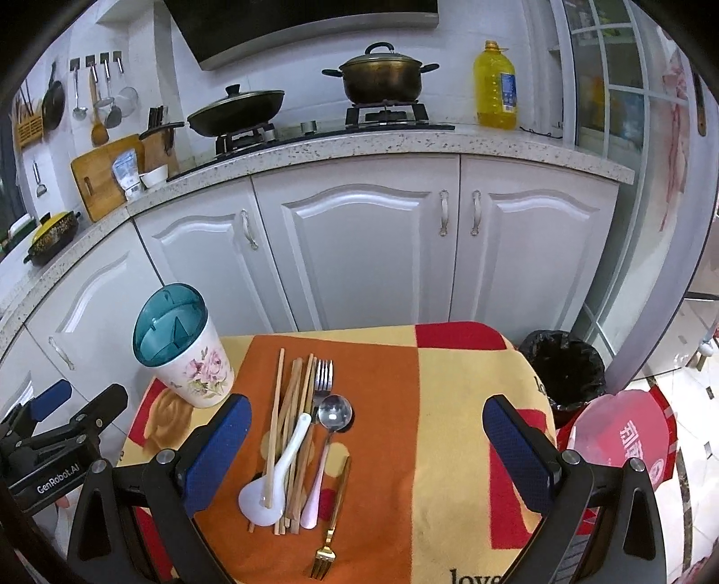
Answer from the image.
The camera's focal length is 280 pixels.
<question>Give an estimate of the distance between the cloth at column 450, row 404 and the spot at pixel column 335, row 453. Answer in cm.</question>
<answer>15 cm.</answer>
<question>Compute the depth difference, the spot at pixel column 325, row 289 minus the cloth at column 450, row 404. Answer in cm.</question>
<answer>41 cm.</answer>
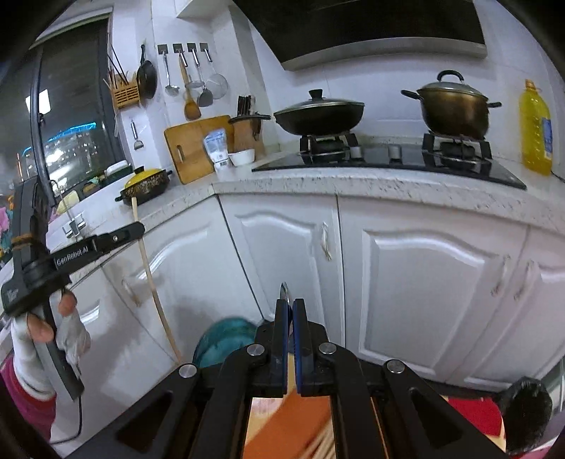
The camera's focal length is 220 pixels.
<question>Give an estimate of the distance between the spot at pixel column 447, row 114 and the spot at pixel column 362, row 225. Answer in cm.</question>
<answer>40 cm.</answer>
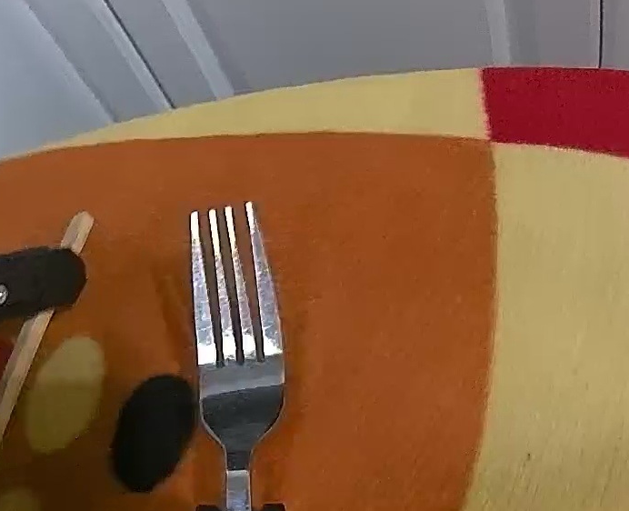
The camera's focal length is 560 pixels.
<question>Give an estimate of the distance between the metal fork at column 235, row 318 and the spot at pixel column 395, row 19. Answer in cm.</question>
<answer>41 cm.</answer>
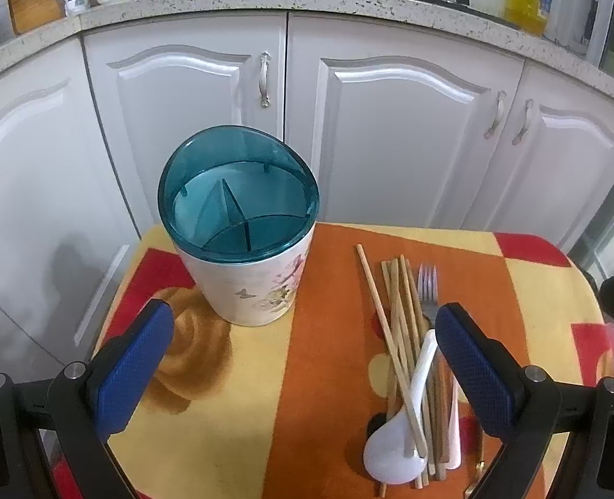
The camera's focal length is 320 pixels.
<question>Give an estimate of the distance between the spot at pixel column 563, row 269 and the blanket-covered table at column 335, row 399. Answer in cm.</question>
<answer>37 cm.</answer>
